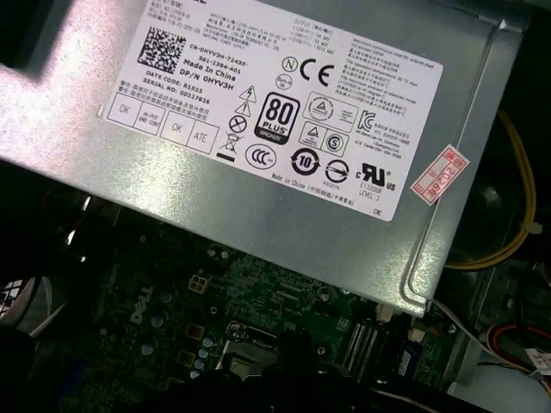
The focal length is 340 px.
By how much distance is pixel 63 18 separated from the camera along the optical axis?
0.291 feet

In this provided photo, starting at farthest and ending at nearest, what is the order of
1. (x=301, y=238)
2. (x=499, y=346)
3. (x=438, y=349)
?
(x=438, y=349) > (x=499, y=346) > (x=301, y=238)

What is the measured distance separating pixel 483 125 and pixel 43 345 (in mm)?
212

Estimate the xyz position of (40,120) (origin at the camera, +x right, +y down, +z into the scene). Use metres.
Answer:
(-0.061, -0.024, 0.088)

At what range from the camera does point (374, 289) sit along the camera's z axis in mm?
84

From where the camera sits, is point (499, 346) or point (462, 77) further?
point (499, 346)

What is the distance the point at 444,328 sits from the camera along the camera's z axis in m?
0.222

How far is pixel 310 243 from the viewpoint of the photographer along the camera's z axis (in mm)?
85

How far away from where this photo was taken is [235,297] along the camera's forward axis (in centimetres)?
22.7

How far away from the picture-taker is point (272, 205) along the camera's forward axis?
0.281 feet

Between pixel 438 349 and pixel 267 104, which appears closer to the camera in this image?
pixel 267 104

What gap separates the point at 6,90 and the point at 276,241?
81 mm

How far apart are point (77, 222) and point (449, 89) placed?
0.616 ft

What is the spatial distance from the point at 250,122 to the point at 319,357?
0.186 metres

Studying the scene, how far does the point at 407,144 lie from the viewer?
86 millimetres

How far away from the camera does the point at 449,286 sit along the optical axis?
0.234 m

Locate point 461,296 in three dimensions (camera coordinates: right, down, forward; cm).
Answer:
(12.9, 6.0, 23.5)

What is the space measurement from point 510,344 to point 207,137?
208 mm

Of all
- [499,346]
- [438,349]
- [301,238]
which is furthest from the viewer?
[438,349]

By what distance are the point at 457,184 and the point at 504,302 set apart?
0.193m

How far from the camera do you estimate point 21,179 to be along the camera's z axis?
0.145 metres

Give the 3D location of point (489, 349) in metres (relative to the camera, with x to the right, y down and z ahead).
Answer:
(0.129, 0.084, 0.204)

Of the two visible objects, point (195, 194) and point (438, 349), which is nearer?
point (195, 194)
